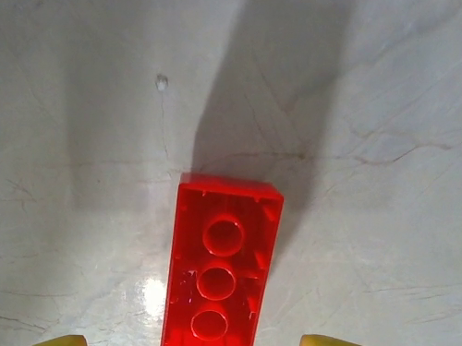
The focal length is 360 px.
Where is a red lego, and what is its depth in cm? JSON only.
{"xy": [226, 217], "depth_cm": 11.2}
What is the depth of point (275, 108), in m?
0.123
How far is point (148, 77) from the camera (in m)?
0.120
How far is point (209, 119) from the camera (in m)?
0.124
